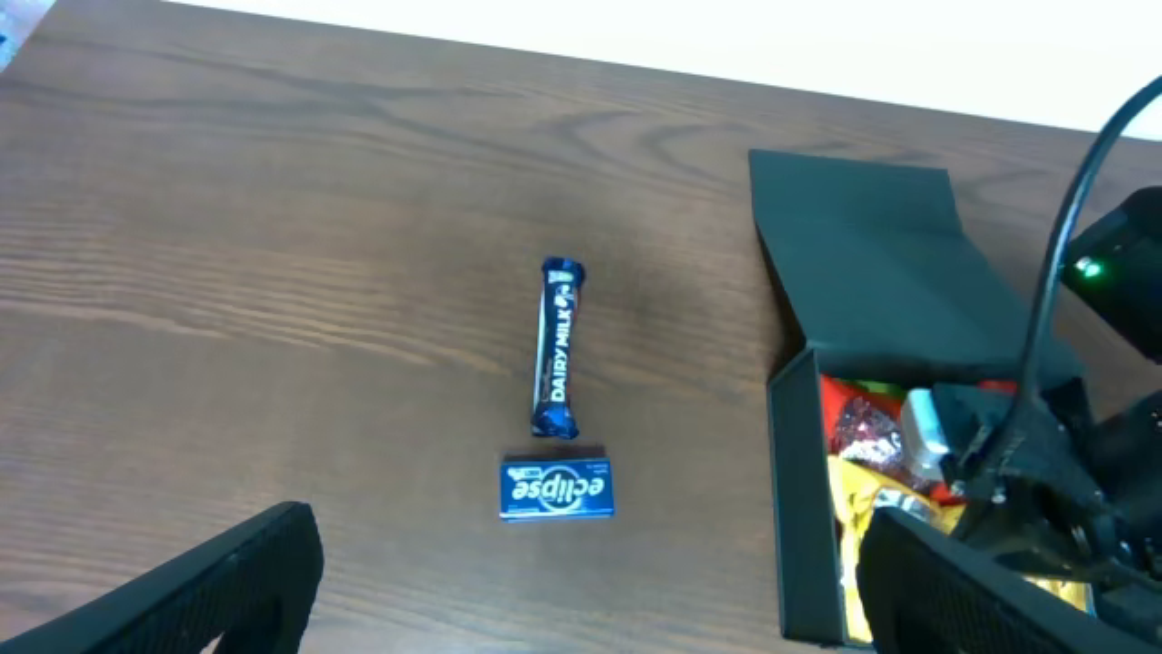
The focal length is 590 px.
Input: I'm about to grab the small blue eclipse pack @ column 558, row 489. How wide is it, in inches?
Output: 1.5 in
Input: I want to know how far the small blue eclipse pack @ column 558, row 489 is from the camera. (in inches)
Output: 15.8 in
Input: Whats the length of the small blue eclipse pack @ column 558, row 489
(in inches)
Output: 3.0 in
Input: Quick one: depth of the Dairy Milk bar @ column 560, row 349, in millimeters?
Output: 435 mm
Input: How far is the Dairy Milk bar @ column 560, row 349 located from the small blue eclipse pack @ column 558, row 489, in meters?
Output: 0.100 m
